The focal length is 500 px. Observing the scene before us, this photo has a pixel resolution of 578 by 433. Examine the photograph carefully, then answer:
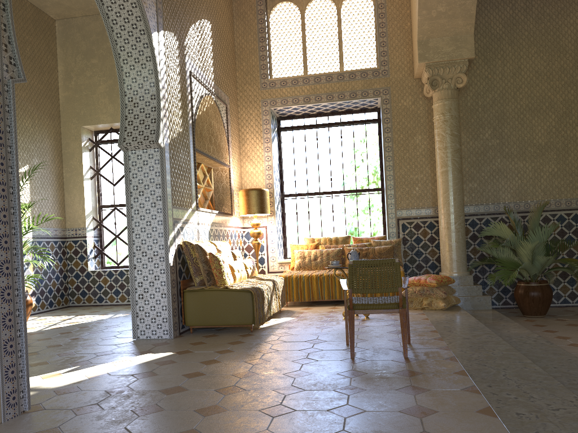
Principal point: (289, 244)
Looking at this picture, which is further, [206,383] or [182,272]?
[182,272]

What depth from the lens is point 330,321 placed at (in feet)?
29.7

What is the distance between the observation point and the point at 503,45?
39.2ft

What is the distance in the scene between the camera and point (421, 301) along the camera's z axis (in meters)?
10.00

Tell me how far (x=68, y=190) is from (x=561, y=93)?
42.2 feet

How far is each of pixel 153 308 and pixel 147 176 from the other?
215 centimetres

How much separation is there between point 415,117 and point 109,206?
28.7 ft

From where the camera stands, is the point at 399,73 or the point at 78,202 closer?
the point at 399,73

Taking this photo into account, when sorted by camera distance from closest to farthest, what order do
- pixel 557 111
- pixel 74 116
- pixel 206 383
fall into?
pixel 206 383 → pixel 557 111 → pixel 74 116

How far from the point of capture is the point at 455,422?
3877mm

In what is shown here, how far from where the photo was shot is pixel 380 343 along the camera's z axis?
6966mm

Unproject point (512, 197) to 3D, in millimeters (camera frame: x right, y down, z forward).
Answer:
(5344, -1132, 11934)

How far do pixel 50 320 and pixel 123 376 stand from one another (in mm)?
6386

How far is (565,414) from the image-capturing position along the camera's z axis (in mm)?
3931

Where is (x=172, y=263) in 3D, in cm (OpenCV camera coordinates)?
(-193, 32, 826)

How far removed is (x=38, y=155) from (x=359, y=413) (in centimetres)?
1177

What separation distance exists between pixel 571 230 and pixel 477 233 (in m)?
2.10

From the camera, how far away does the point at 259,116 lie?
509 inches

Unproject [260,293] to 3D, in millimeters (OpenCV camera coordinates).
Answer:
(-491, 847, 8617)

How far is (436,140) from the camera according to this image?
11.5 meters

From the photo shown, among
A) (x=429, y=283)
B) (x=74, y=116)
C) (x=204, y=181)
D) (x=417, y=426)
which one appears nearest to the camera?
(x=417, y=426)

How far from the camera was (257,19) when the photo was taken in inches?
508

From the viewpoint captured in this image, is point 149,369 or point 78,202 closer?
point 149,369
